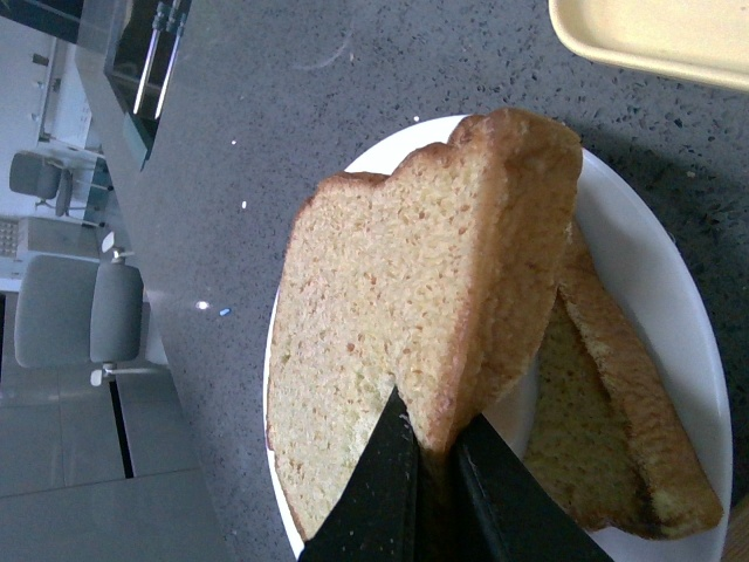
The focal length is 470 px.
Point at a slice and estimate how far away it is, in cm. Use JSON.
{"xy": [610, 453], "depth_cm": 10.1}
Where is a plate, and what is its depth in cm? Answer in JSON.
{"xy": [640, 266], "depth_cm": 10.9}
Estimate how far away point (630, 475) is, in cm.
9.6
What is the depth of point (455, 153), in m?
0.084
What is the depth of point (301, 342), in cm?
15.4
